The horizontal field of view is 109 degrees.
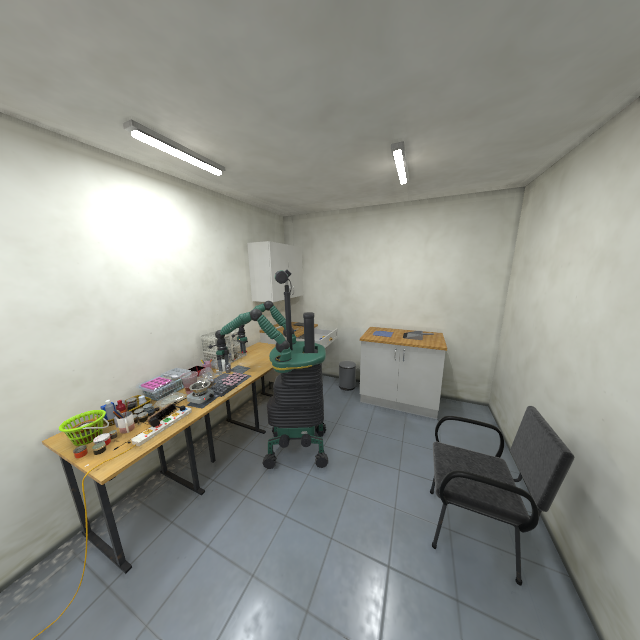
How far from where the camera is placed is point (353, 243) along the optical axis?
10.111 feet

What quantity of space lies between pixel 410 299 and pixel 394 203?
1.210 meters

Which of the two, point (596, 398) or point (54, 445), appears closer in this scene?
point (596, 398)

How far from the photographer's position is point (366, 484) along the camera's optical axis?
1831 mm

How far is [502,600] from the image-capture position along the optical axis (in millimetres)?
1184

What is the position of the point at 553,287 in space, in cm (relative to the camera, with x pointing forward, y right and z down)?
(165.2, 171.3, -23.8)

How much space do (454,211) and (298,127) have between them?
2088 mm

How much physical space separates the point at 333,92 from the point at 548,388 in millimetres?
2270

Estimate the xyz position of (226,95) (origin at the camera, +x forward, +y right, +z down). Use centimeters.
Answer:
(104.0, -43.2, -103.6)

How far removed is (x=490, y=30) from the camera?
771 millimetres

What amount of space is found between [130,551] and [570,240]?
3484 millimetres

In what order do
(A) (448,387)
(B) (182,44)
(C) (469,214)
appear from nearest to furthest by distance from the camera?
(B) (182,44) < (C) (469,214) < (A) (448,387)

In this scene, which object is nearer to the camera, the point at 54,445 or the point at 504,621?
the point at 504,621

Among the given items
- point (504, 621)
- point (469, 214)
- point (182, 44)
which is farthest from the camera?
point (469, 214)

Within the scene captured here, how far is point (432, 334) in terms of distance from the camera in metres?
2.629

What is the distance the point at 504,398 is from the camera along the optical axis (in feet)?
7.728

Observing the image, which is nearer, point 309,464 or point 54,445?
point 54,445

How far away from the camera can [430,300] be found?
2.844 metres

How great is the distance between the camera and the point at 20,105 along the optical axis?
1.083 m

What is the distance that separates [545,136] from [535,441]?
1.837 metres

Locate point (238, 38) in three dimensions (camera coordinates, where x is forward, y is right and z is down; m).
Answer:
(0.785, -0.284, -0.981)

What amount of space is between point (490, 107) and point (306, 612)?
8.985 ft

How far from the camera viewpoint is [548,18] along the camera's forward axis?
0.736 meters
